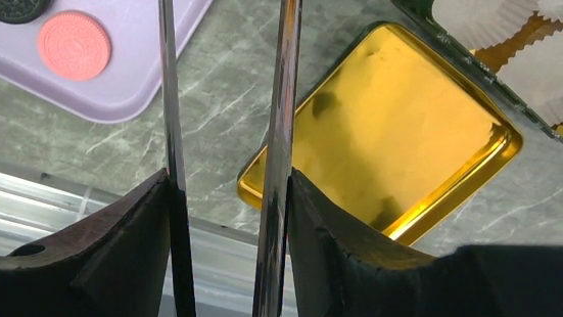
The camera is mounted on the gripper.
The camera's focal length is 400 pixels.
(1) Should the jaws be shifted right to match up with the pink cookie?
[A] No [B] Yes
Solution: A
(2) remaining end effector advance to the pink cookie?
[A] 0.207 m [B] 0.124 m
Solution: B
